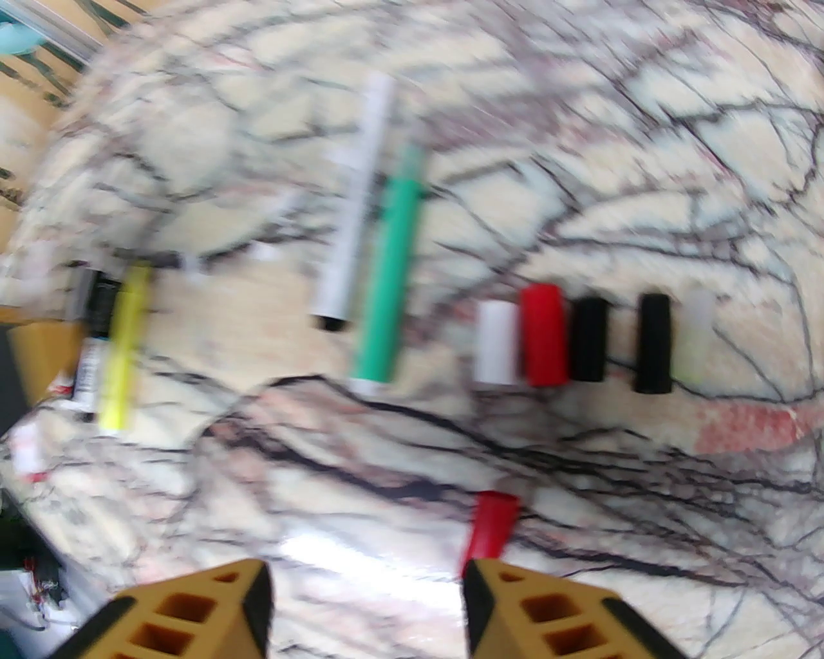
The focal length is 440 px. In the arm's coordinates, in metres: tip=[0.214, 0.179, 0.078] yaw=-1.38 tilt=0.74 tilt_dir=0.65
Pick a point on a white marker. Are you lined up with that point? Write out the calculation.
White marker: at (336, 284)
Spot straight below the gripper: (456, 485)
Error right in the picture ≈ -0.048 m
Error up in the picture ≈ 0.087 m
Picture right, in the arm's axes = (cos(yaw), sin(yaw)) = (cos(-1.38), sin(-1.38)) = (0.190, -0.982)
Picture up, in the arm's axes = (-sin(yaw), cos(yaw)) = (0.982, 0.190)
Move = error right · picture right + error up · picture up = -0.048 · (0.190, -0.982) + 0.087 · (0.982, 0.190) = (0.076, 0.064) m
Target = tip + move = (0.214, 0.179) + (0.076, 0.064) = (0.290, 0.243) m
Distance to move = √(0.076² + 0.064²) = 0.099 m
Lined up (within 0.02 m)? 0.099 ≥ 0.02, so no
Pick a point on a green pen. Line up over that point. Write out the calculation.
Green pen: at (384, 305)
Spot straight below the gripper: (456, 485)
Error right in the picture ≈ -0.026 m
Error up in the picture ≈ 0.075 m
Picture right, in the arm's axes = (cos(yaw), sin(yaw)) = (cos(-1.38), sin(-1.38)) = (0.190, -0.982)
Picture up, in the arm's axes = (-sin(yaw), cos(yaw)) = (0.982, 0.190)
Move = error right · picture right + error up · picture up = -0.026 · (0.190, -0.982) + 0.075 · (0.982, 0.190) = (0.069, 0.040) m
Target = tip + move = (0.214, 0.179) + (0.069, 0.040) = (0.283, 0.219) m
Distance to move = √(0.069² + 0.040²) = 0.080 m
Lined up before moving (within 0.02 m)? 0.080 ≥ 0.02, so no
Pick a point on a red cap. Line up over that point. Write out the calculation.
Red cap: at (542, 319)
Spot straight below the gripper: (456, 485)
Error right in the picture ≈ 0.037 m
Error up in the picture ≈ 0.063 m
Picture right, in the arm's axes = (cos(yaw), sin(yaw)) = (cos(-1.38), sin(-1.38)) = (0.190, -0.982)
Picture up, in the arm's axes = (-sin(yaw), cos(yaw)) = (0.982, 0.190)
Move = error right · picture right + error up · picture up = 0.037 · (0.190, -0.982) + 0.063 · (0.982, 0.190) = (0.069, -0.024) m
Target = tip + move = (0.214, 0.179) + (0.069, -0.024) = (0.283, 0.155) m
Distance to move = √(0.069² + (-0.024)²) = 0.073 m
Lined up before moving (within 0.02 m)? 0.073 ≥ 0.02, so no
